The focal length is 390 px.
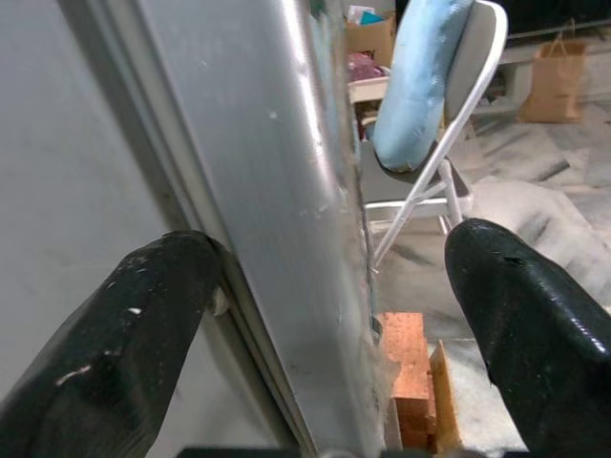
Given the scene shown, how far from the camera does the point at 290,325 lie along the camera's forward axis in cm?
10.3

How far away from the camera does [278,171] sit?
0.08 metres

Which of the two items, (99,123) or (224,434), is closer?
(99,123)

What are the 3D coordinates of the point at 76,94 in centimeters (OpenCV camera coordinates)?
(-4.9, -2.9, 8.3)

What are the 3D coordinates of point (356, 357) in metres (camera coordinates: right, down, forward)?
(0.015, 0.038, 0.115)

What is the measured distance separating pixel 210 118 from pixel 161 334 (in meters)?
0.04

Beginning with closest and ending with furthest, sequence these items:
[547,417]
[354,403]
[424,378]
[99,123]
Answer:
1. [547,417]
2. [99,123]
3. [354,403]
4. [424,378]

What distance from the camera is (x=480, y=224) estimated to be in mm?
97

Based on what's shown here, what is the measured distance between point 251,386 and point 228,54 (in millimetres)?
112

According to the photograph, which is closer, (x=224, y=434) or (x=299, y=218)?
(x=299, y=218)

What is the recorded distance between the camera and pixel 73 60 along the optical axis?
0.08 m

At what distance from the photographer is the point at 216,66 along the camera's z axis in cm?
7.2

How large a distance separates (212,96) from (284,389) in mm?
98

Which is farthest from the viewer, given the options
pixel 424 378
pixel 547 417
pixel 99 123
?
pixel 424 378

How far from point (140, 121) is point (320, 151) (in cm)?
4.0

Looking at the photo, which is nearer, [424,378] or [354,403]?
[354,403]

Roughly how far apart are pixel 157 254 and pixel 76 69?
42 mm

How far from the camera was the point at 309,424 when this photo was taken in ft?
0.44

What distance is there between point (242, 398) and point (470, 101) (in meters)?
0.71

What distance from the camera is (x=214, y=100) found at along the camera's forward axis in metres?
0.07

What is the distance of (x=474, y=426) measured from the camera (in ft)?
2.69

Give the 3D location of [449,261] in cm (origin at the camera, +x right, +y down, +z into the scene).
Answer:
(3.9, 0.9, 10.6)

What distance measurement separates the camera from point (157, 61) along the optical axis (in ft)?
0.24
